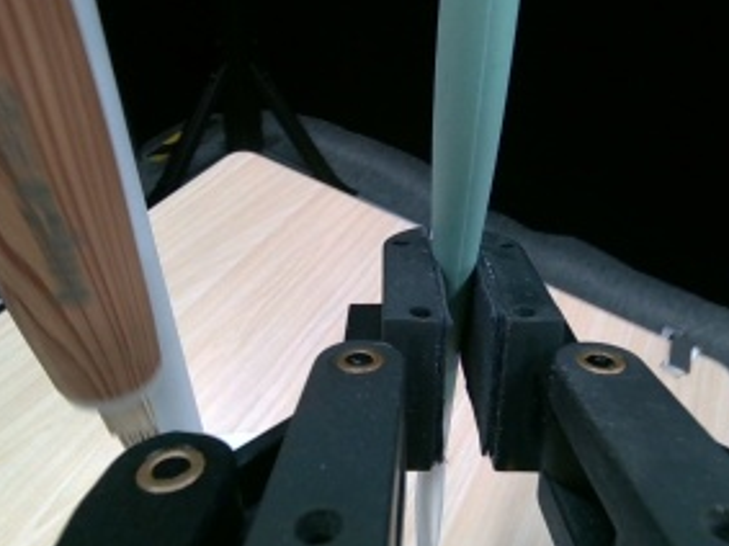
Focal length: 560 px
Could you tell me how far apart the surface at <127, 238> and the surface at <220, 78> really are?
My estimate is 149.6 centimetres.
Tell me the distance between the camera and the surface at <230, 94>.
Around 152.9 centimetres.
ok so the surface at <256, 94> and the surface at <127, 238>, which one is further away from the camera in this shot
That's the surface at <256, 94>.
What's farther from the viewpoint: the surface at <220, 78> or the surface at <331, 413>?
It's the surface at <220, 78>.
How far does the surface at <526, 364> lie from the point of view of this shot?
About 8.1 centimetres.
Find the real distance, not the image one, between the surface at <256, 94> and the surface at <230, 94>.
Roughly 6.7 centimetres in a straight line.
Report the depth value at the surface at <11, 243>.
It's about 8.9 centimetres away.
